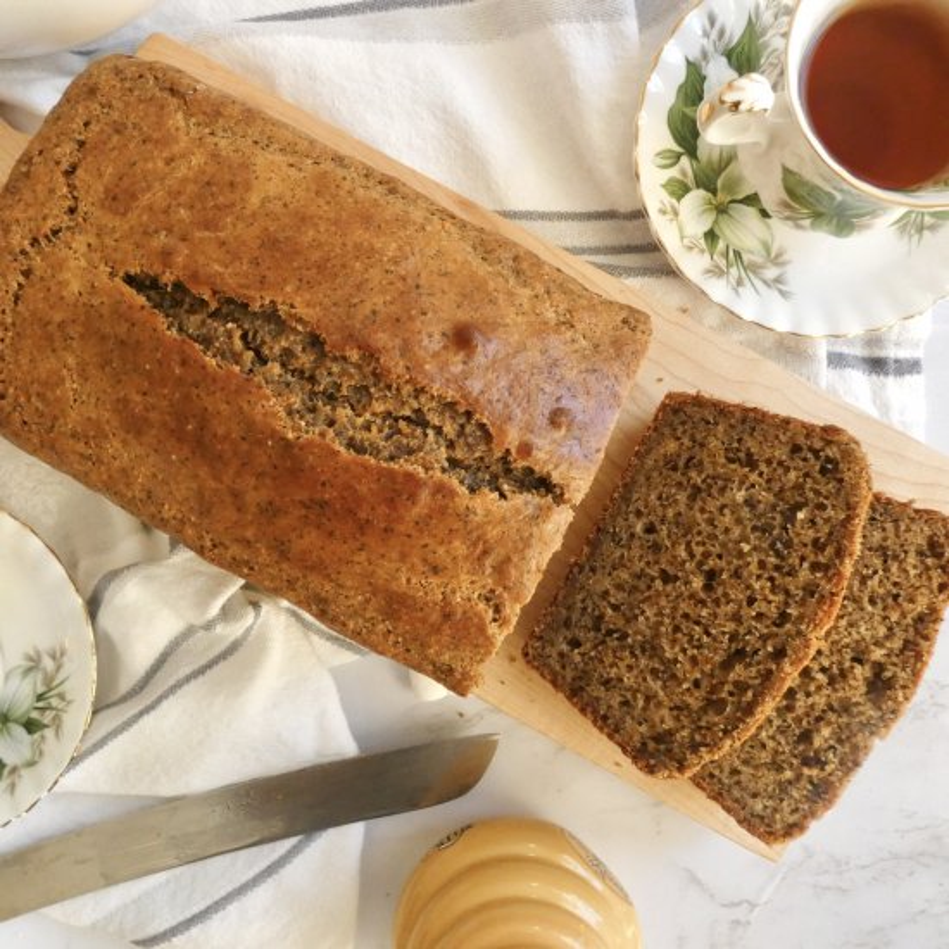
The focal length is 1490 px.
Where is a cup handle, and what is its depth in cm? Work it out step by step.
Position in the image: (737, 113)
Opposite edges: (704, 138), (770, 85)
Size in the image = sqrt((770 - 704)**2 + (138 - 85)**2) = 85 px
Actual size ~ 2.5 cm
Depth = focal length * actual size / size in the image = 1490 * 2.5 / 85 = 43.8 cm
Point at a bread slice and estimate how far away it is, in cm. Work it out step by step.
Position in the image: (704, 580)
Opposite edges: (611, 735), (801, 421)
Size in the image = sqrt((801 - 611)**2 + (735 - 421)**2) = 367 px
Actual size ~ 11.5 cm
Depth = focal length * actual size / size in the image = 1490 * 11.5 / 367 = 46.7 cm
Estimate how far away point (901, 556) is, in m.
0.48
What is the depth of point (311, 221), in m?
0.41
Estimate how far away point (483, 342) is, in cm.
41.2
